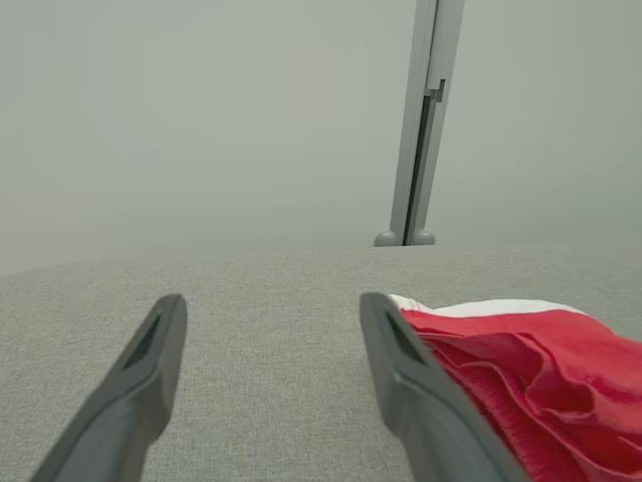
camera to the surface at column 275, row 99 distance pls

72.3 cm.

I'm checking: the surface at column 506, row 477 further than 10 cm from the camera? Yes or no?

No.

Estimate depth: the surface at column 627, row 96.

79.0 cm.

At what distance from the camera does the surface at column 478, row 220 appear?

86.8 cm.

Give the 3D distance separating the surface at column 478, row 220 and the surface at column 506, row 477.

85.6 cm.

